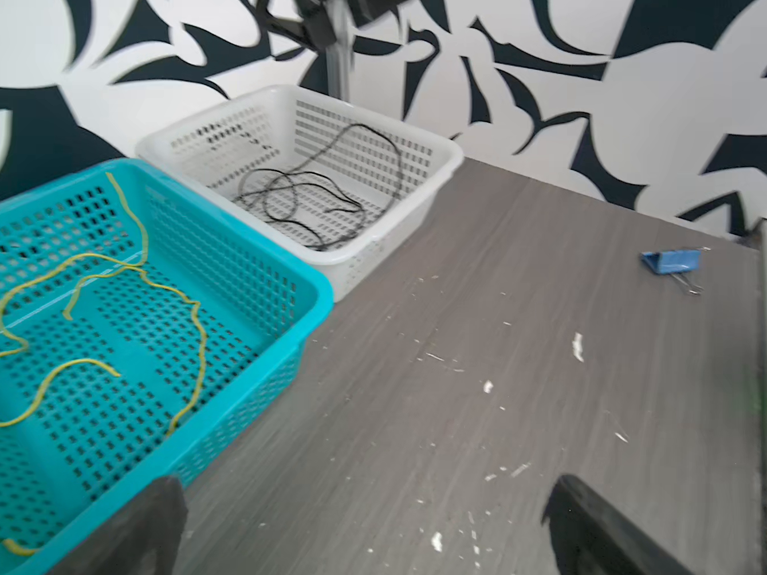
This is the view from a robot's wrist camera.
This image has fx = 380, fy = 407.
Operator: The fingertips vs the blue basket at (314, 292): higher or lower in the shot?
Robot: lower
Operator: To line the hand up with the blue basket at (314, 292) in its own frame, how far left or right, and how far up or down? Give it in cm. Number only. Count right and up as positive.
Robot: [-3.6, -6.4]
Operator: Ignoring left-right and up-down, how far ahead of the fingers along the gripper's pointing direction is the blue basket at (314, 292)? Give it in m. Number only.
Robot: 0.222
